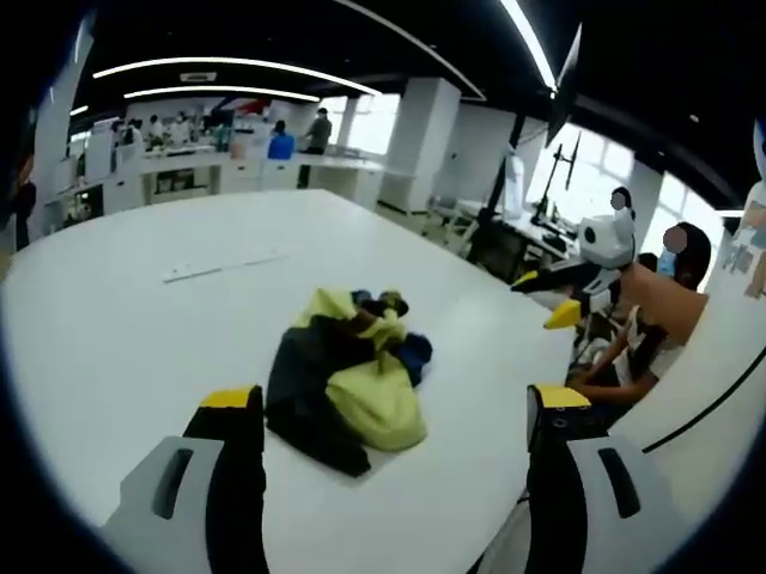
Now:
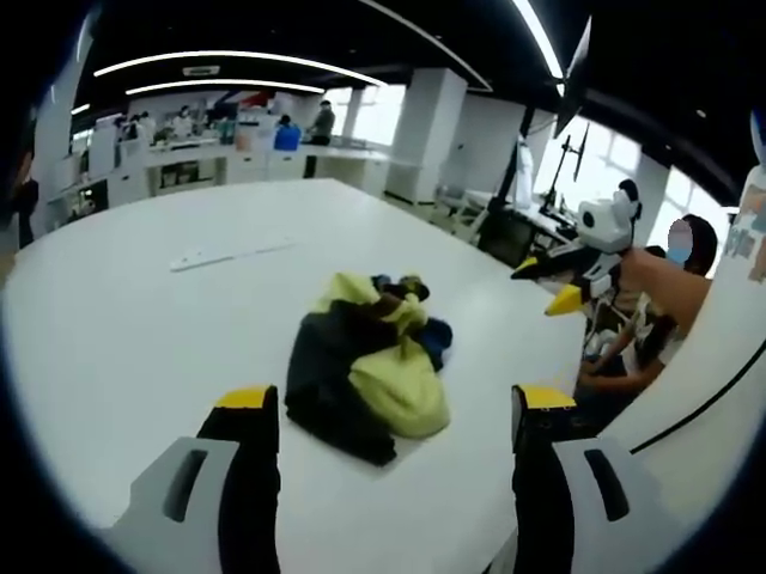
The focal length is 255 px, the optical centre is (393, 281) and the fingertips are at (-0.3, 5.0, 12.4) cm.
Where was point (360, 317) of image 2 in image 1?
[338, 332]
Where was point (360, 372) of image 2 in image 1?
[337, 386]
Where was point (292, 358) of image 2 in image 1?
[273, 371]
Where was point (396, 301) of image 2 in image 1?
[371, 318]
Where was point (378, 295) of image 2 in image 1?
[355, 312]
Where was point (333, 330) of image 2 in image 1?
[312, 345]
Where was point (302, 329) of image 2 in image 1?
[282, 343]
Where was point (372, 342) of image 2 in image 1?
[349, 357]
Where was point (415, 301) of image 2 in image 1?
[394, 317]
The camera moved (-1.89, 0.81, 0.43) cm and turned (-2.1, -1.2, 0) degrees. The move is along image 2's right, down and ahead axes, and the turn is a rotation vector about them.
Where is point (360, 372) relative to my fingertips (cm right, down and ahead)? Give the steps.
Same point in image 1: (337, 386)
Lens distortion: too large to triangulate
Estimated depth: about 23.0 cm
Right of the camera: about -3.2 cm
Down from the camera: about 8.7 cm
Offset = (right, down, depth) - fingertips = (-3.2, 8.7, 23.0) - (-0.3, 5.0, 12.4) = (-2.9, 3.7, 10.6) cm
If I closed now, would that point be between the fingertips? no
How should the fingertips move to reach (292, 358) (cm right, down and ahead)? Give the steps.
Same point in image 1: (273, 371)
Lens distortion: too large to triangulate
Estimated depth: about 24.5 cm
Right of the camera: about -10.7 cm
Down from the camera: about 8.1 cm
Offset = (right, down, depth) - fingertips = (-10.7, 8.1, 24.5) - (-0.3, 5.0, 12.4) = (-10.4, 3.1, 12.1) cm
If I closed now, would that point be between the fingertips? no
